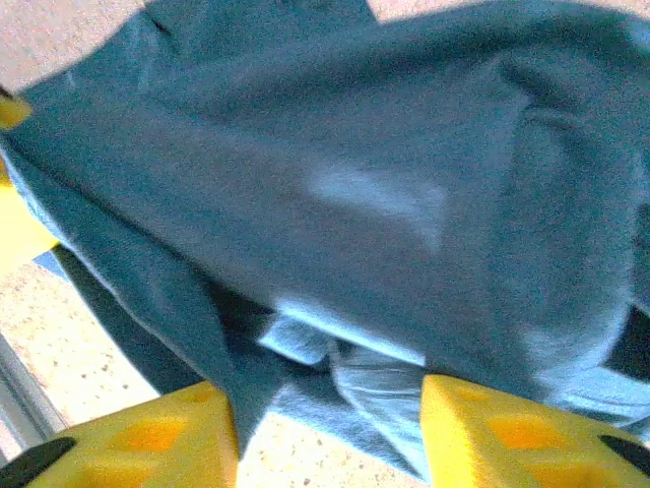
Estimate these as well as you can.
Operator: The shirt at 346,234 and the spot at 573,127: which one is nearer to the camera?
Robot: shirt at 346,234
